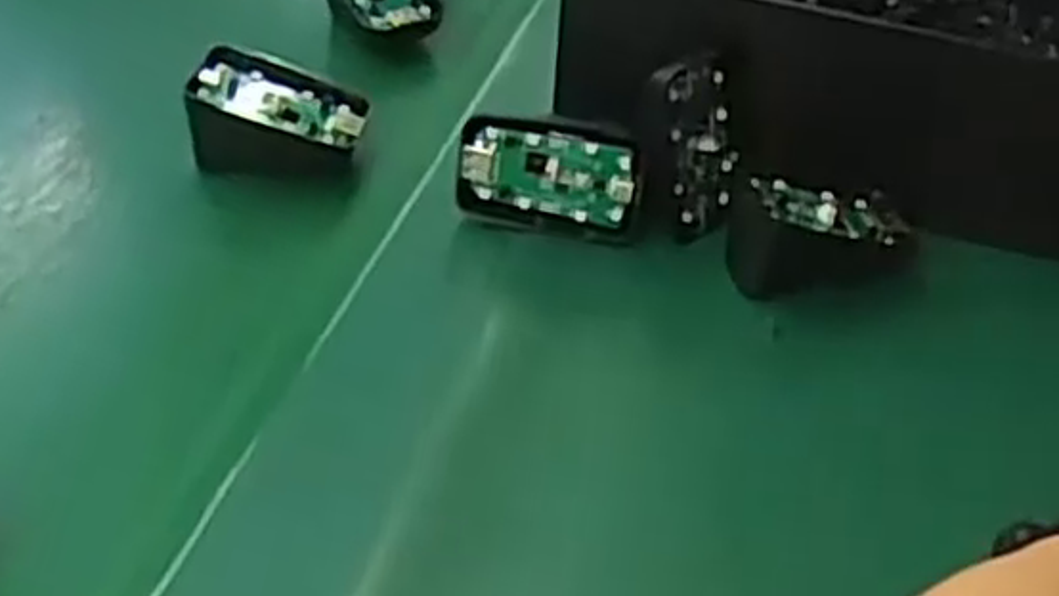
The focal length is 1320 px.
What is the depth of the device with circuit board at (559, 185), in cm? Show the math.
Endpoints: (456, 159), (641, 187)
Physical size ~ 7.3 cm
Size in the image = sqrt((641 - 456)**2 + (187 - 159)**2) = 187 px
Distance = focal length * physical size / size in the image = 1320 * 7.3 / 187 = 51.5 cm
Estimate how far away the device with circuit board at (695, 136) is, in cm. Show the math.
Endpoints: (686, 58), (692, 239)
Physical size ~ 7.2 cm
Size in the image = sqrt((692 - 686)**2 + (239 - 58)**2) = 181 px
Distance = focal length * physical size / size in the image = 1320 * 7.2 / 181 = 52.5 cm
